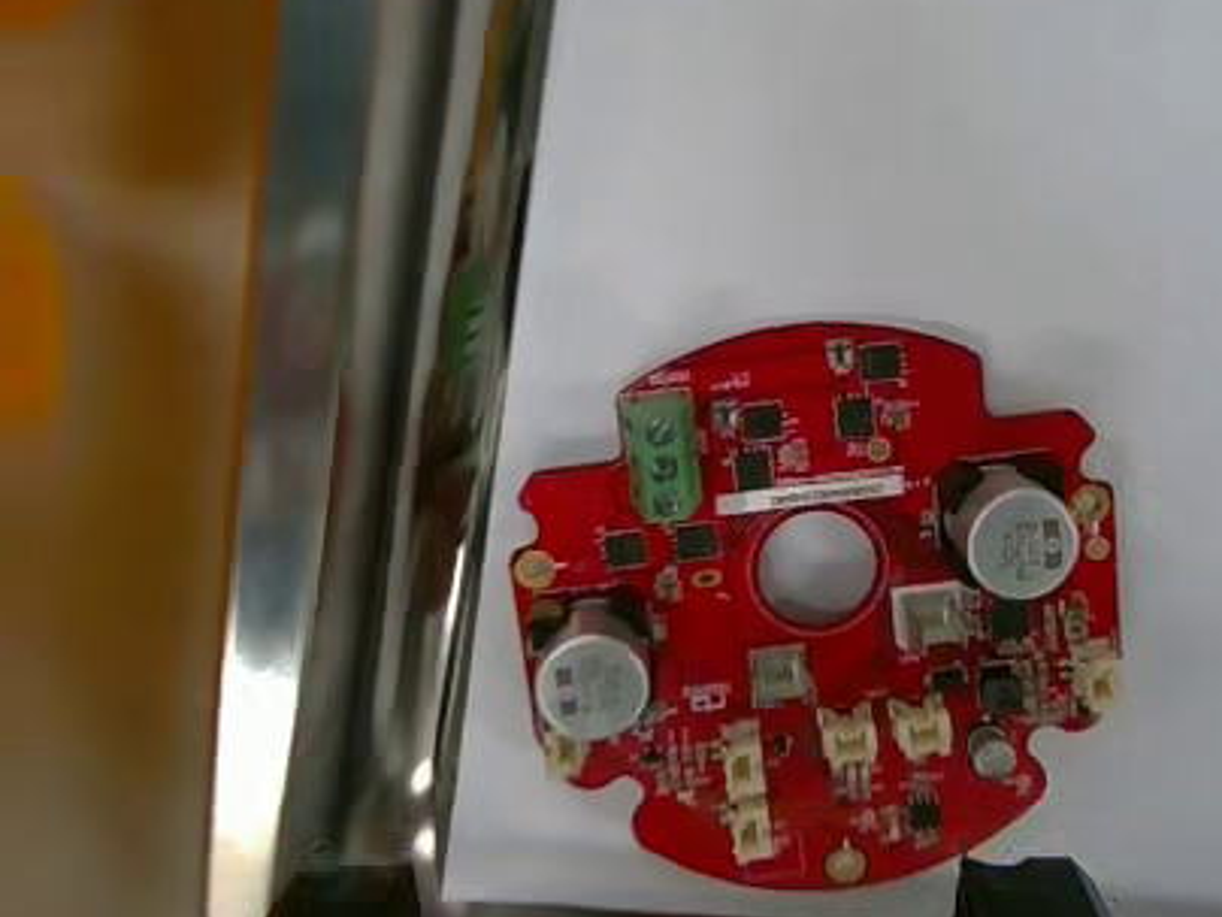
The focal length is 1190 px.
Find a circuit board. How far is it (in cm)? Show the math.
Pixel: (812, 612)
Edge pixels: (519, 615), (1115, 597)
Size in the image = √((1115 - 519)² + (615 - 597)²) = 596 px
Physical size ≈ 9.1 cm
Depth = focal length · physical size / size in the image = 1190 · 9.1 / 596 = 18.2 cm
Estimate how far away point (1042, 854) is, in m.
0.207
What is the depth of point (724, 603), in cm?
17.9
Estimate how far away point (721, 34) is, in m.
0.160
